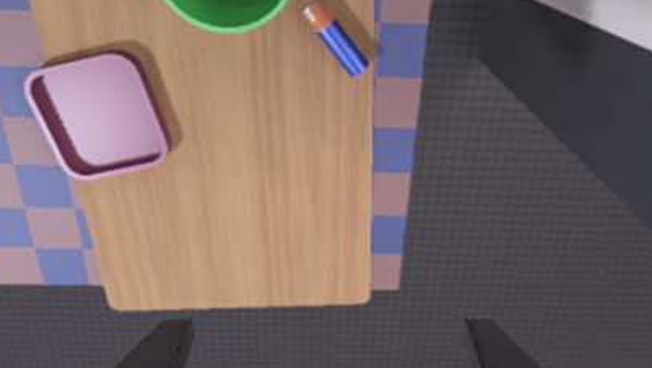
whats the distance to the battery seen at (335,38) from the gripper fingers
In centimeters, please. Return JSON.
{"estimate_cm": 28.1}
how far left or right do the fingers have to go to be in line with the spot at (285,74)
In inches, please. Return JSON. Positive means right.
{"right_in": -1.4}
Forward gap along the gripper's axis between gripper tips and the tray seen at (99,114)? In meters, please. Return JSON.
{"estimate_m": 0.295}
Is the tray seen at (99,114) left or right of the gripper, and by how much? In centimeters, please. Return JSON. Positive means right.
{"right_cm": -19.1}
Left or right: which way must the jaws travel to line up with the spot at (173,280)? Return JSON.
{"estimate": "left"}
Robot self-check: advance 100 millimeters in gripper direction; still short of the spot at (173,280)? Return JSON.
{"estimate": true}
